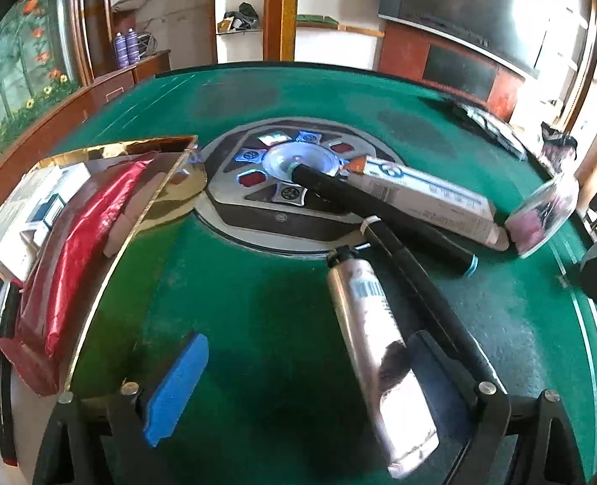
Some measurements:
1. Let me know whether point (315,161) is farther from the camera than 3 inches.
Yes.
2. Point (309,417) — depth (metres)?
Its depth is about 0.097 metres.
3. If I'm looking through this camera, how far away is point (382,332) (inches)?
Roughly 4.0 inches from the viewpoint.
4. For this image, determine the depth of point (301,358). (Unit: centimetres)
I'd estimate 11.5 centimetres.
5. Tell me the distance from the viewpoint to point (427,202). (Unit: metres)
Approximately 0.169 metres.
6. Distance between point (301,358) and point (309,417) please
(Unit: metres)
~0.029 metres
